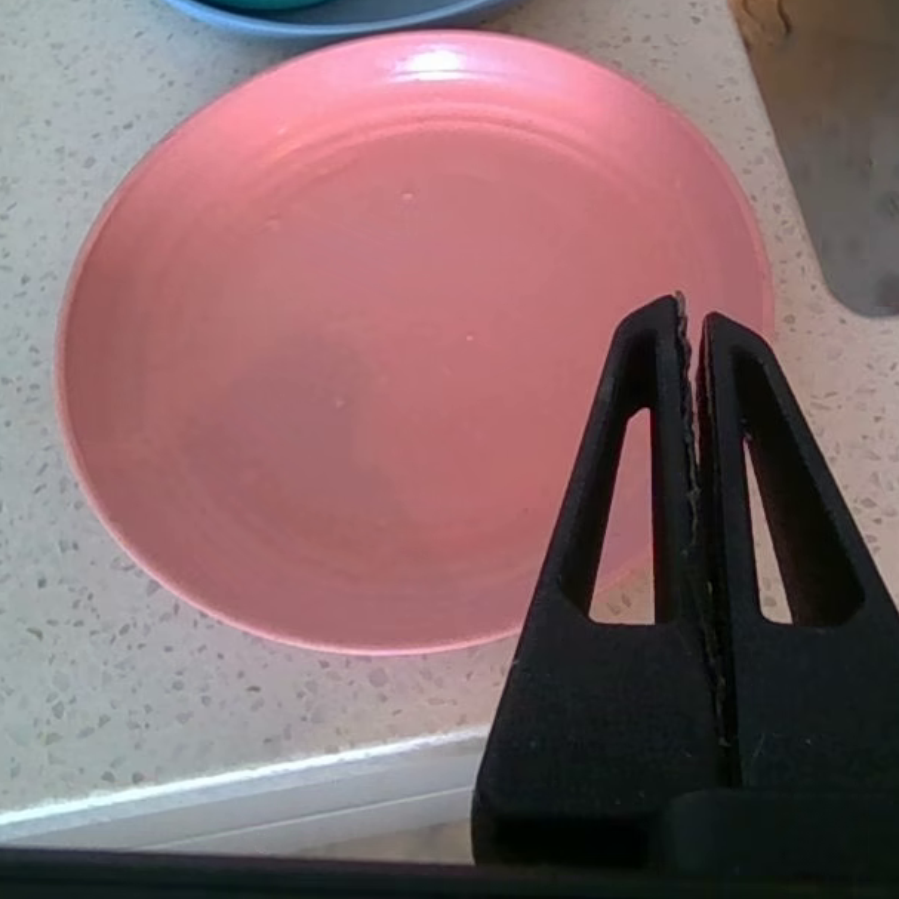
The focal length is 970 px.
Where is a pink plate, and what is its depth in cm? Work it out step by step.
Position in the image: (384, 242)
Opposite edges: (169, 586), (600, 66)
Apparent size = √((600 - 169)² + (586 - 66)²) = 675 px
Physical size ≈ 20.4 cm
Depth = focal length × physical size / apparent size = 970 × 20.4 / 675 = 29.3 cm
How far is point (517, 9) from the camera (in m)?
0.371
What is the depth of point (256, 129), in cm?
31.5
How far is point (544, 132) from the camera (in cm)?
32.3
